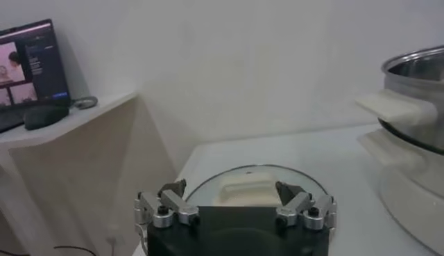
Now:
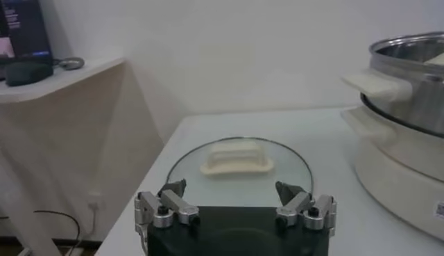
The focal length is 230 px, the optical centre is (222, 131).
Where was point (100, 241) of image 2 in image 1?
out of view
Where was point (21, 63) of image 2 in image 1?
[39, 107]
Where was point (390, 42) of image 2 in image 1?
[405, 58]
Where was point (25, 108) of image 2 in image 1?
[46, 145]
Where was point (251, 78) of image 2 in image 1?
[261, 103]
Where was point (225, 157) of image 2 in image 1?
[238, 190]
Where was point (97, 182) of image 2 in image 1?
[114, 215]
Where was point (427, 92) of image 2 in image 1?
out of view
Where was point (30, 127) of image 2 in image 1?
[51, 164]
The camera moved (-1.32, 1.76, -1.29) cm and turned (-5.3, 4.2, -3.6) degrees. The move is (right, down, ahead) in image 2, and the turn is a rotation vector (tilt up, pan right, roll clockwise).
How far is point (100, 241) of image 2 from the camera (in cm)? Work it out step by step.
Match in image 1: out of view, so can't triangulate
Depth by eye ≈ 110.5 cm
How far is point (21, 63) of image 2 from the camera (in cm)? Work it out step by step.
Match in image 1: (39, 107)
Lens distortion: small
With the camera's turn undone = (39, 107) rotated by (5.3, -4.2, 3.6) degrees = (9, 70)
Parallax in x = 9 − 21 = -12 px
Pixels from centre = 9 − 222 = -213 px
Depth = (focal length × move right − pixels from centre × move ahead) ÷ parallax = (230 × (-1.32) − (-213) × (-1.29)) ÷ (-12) = (-303.6 − 274.77) ÷ (-12) = -578.37 ÷ (-12) = 48.2 cm
